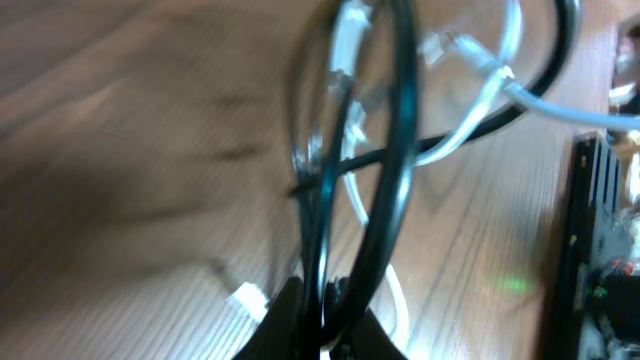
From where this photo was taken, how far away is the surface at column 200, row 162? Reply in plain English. Roughly 7.1 in from the viewpoint.
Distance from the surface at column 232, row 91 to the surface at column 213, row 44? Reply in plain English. My estimate is 1.2 in.
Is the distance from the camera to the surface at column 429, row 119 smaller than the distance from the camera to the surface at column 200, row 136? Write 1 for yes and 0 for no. 0
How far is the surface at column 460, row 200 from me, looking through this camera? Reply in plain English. Approximately 11.0 in.
